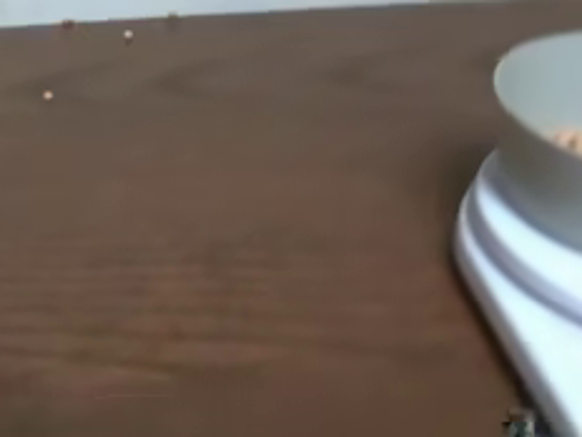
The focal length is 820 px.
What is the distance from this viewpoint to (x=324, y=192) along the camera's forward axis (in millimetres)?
428

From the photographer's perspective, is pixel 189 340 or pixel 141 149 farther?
pixel 141 149

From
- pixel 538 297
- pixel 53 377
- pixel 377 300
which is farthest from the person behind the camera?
pixel 377 300

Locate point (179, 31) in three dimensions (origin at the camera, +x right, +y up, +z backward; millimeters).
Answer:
(-81, 134, -578)

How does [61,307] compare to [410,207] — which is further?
[410,207]

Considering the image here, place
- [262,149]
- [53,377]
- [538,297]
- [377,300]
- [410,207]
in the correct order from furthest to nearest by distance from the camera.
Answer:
[262,149], [410,207], [377,300], [538,297], [53,377]

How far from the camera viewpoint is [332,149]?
0.460 m

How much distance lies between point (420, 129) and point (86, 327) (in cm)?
23.8

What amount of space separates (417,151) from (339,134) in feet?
0.141

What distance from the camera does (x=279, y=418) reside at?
0.306m

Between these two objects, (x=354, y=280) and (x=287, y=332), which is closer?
(x=287, y=332)

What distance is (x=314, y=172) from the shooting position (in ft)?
1.444

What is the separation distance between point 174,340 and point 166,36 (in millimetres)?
299

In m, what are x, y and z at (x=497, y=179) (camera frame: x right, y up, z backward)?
(0.082, 0.016, -0.360)

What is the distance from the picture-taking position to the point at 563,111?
1.291ft

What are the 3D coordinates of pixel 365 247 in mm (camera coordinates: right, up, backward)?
(32, -13, -394)

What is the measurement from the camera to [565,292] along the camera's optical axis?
12.66 inches

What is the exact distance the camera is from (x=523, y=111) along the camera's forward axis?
1.241 feet

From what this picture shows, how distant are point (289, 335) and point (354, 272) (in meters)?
0.052

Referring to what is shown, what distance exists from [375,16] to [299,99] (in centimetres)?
14.4

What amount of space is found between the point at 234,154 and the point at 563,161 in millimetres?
186

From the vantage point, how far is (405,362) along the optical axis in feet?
1.103

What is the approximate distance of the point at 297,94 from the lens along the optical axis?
51.0 cm
